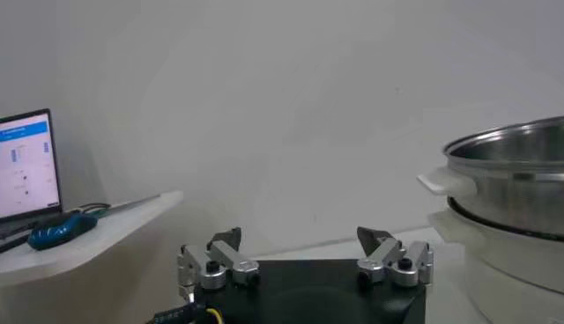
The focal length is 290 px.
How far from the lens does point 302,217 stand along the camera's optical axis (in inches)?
27.65

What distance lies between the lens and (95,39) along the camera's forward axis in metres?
0.712

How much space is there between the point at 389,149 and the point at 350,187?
0.126 metres

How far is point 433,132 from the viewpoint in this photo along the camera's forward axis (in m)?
0.641

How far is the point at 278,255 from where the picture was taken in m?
0.696

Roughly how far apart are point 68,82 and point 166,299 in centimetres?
62.7

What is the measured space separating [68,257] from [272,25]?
574 mm

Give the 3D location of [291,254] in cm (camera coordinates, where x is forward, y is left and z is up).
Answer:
(68.6, -1.5, -21.4)

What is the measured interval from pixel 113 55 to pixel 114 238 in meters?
0.521

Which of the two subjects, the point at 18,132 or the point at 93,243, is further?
the point at 18,132

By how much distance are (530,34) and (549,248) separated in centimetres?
54.0

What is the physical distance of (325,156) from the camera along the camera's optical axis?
67.7 centimetres

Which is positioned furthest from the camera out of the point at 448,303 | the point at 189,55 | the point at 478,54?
the point at 189,55

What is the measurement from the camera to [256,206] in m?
0.714

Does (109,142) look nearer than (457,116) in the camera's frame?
No

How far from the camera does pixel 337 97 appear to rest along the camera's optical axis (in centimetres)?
65.6

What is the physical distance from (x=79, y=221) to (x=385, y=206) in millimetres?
596

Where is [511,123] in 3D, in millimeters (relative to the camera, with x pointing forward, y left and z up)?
(619, -490, 89)

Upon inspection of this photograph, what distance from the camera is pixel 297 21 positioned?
64.2cm

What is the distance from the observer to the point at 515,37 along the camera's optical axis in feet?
1.937

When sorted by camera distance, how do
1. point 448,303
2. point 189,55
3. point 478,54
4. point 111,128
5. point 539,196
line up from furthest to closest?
point 111,128 → point 189,55 → point 478,54 → point 448,303 → point 539,196

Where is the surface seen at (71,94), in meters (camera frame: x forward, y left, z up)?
(0.742, 0.552, 0.181)

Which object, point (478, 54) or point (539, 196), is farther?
point (478, 54)
